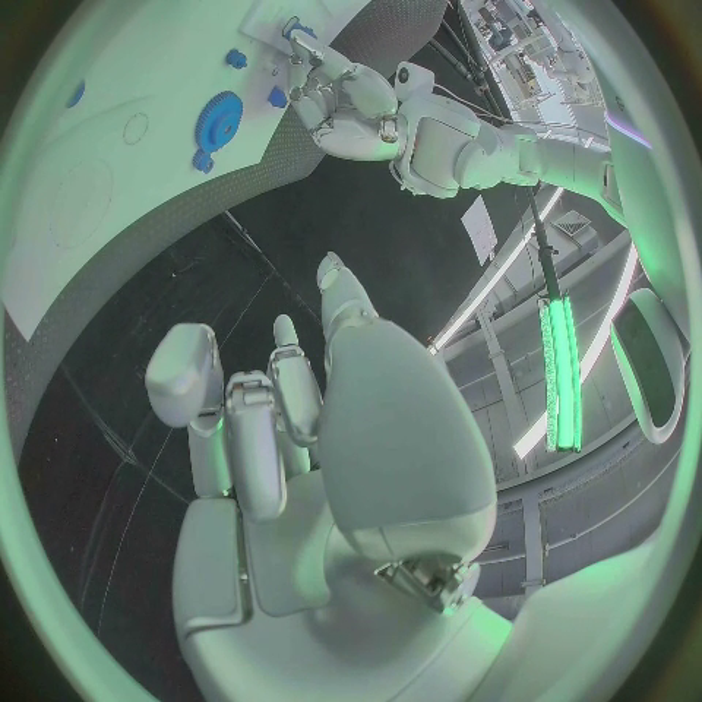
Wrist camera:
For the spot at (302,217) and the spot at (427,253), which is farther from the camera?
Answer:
the spot at (427,253)
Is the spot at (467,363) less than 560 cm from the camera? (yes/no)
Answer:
yes
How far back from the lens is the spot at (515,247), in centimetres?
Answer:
180.4 cm
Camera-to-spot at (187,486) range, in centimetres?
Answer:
46.3 cm
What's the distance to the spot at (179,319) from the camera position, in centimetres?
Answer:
54.2 cm
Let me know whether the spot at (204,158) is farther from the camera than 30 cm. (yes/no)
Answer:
no
